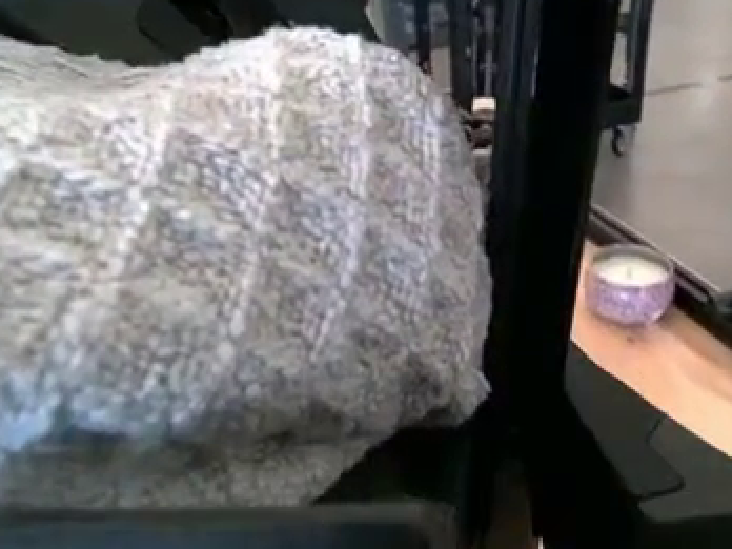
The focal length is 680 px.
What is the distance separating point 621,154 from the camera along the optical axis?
2531 millimetres

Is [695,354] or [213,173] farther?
[695,354]

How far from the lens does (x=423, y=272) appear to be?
6.3 cm

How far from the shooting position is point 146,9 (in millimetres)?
110

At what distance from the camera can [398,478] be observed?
6.2 centimetres

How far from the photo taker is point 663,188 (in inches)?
89.48

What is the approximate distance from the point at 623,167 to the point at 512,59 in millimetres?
2581

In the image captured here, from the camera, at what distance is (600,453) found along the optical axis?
66 millimetres

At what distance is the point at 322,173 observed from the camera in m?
0.060

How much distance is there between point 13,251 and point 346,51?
0.107 feet

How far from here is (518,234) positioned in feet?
0.243

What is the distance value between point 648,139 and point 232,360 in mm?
2865

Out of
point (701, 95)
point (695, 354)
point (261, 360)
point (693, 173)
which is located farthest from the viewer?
point (701, 95)

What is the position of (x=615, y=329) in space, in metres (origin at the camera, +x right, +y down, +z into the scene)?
(0.176, 0.039, 0.470)

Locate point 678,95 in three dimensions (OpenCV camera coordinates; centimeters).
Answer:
(144.6, -82.8, 301.3)

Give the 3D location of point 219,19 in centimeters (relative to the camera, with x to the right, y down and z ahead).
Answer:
(-2.7, -4.7, 12.8)

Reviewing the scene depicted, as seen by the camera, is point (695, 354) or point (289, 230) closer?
point (289, 230)

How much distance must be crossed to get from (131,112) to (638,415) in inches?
2.30

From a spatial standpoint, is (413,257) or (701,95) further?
(701,95)

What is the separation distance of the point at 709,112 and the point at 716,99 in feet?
0.570

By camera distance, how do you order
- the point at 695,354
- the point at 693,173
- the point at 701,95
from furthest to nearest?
the point at 701,95 > the point at 693,173 > the point at 695,354

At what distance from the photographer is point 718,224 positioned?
205.3cm
